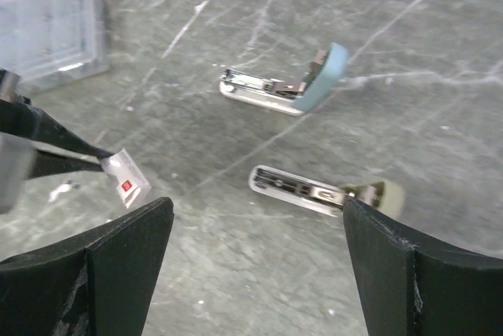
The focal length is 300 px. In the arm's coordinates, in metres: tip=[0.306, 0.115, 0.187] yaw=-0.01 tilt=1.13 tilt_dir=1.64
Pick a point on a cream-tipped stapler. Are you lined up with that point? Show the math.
Cream-tipped stapler: pixel (317, 192)
Where the gripper would land, going straight down: (291, 226)
Gap right in the picture ≈ 0.029 m
Gap up in the picture ≈ 0.029 m
Picture right, in the arm's axes = (cos(yaw), sin(yaw)) = (cos(-0.01), sin(-0.01)) = (1.000, -0.010)
Picture up, in the arm's axes = (-sin(yaw), cos(yaw)) = (0.010, 1.000)
Move = gap right × picture right + gap up × picture up = 0.029 × (1.000, -0.010) + 0.029 × (0.010, 1.000) = (0.029, 0.029) m
Goal = tip + move = (0.306, 0.115) + (0.029, 0.029) = (0.335, 0.144) m
Distance to move = √(0.029² + 0.029²) = 0.041 m
Lined up (within 0.02 m)? 0.041 ≥ 0.02, so no
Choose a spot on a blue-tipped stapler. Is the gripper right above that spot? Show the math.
Blue-tipped stapler: pixel (286, 84)
Where the gripper would land, going straight down: (291, 226)
Gap right in the picture ≈ 0.001 m
Gap up in the picture ≈ 0.141 m
Picture right, in the arm's axes = (cos(yaw), sin(yaw)) = (cos(-0.01), sin(-0.01)) = (1.000, -0.010)
Picture up, in the arm's axes = (-sin(yaw), cos(yaw)) = (0.010, 1.000)
Move = gap right × picture right + gap up × picture up = 0.001 × (1.000, -0.010) + 0.141 × (0.010, 1.000) = (0.002, 0.141) m
Goal = tip + move = (0.306, 0.115) + (0.002, 0.141) = (0.308, 0.256) m
Distance to move = √(0.002² + 0.141²) = 0.141 m
Lined up (within 0.02 m)? 0.141 ≥ 0.02, so no
